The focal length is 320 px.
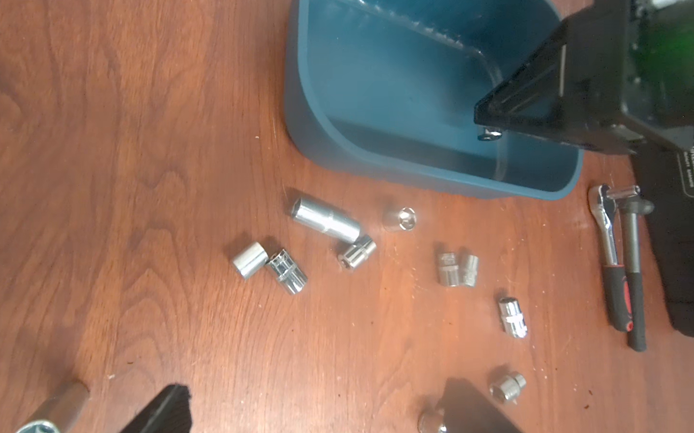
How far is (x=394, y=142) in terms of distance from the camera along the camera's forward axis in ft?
0.89

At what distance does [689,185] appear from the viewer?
15.91 inches

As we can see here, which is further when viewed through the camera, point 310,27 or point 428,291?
point 428,291

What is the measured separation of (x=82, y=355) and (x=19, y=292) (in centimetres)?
4.4

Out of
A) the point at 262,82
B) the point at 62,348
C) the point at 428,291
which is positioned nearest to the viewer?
the point at 62,348

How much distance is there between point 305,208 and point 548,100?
0.17 m

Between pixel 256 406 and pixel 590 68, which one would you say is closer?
pixel 590 68

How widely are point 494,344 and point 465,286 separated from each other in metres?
0.06

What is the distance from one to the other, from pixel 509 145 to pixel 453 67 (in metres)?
0.09

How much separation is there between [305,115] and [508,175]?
220 mm

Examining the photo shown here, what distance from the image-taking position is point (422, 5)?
280mm

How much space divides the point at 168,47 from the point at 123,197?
9.6cm

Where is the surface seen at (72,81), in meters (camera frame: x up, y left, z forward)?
(0.074, 0.160, 0.173)

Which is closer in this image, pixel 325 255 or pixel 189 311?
pixel 189 311

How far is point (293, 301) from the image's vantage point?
0.728 feet

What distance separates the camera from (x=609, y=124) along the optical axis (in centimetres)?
17.3

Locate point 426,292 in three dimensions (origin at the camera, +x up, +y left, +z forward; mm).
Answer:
(-58, -64, 274)

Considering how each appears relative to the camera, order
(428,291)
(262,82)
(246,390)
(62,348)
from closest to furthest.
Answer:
(62,348) → (246,390) → (262,82) → (428,291)

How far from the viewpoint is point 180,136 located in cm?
19.7

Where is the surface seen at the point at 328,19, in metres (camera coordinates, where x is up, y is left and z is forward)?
(0.147, 0.016, 0.252)

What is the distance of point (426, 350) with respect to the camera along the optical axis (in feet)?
0.88

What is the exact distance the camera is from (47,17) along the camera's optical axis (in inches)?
6.68

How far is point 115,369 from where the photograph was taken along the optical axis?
0.563ft
